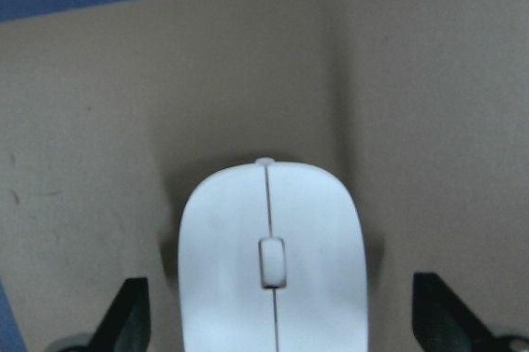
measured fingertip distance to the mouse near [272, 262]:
37 mm
